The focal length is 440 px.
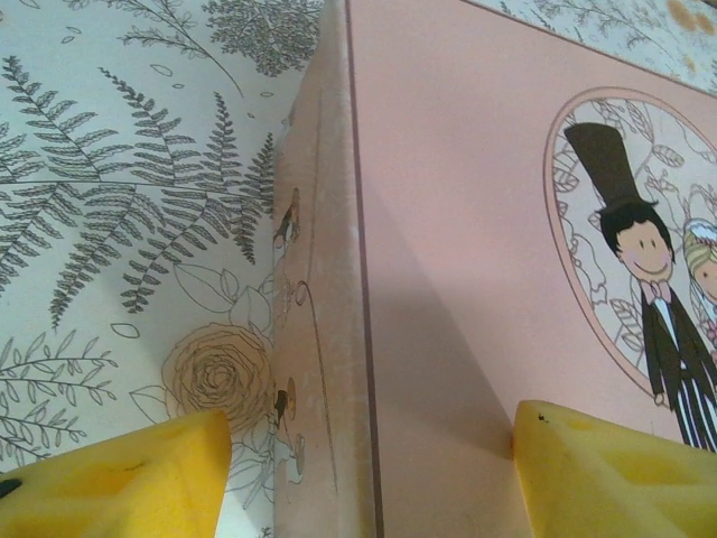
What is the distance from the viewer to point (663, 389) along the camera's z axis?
0.115 meters

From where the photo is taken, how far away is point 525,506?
0.088 m

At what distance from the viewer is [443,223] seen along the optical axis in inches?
4.06

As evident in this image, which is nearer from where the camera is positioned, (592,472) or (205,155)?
(592,472)

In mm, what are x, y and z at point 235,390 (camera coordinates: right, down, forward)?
(-45, 43, 154)

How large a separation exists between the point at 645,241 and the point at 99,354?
0.576 ft

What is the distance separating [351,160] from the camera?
99 mm

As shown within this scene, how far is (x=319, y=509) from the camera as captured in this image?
0.318ft

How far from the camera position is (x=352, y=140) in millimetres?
101

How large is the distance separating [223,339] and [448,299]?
0.308ft

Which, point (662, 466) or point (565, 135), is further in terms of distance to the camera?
point (565, 135)

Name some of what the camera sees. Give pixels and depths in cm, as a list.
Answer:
- pink tin (471,224): 10.7 cm

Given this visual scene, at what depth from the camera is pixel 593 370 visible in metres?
0.107

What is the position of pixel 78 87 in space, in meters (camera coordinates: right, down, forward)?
(-0.108, -0.069, 0.165)

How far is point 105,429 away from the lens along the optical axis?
0.135 meters

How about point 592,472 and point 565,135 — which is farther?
point 565,135

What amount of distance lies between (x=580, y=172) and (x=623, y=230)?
0.021 meters

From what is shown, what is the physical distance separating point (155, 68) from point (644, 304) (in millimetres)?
199
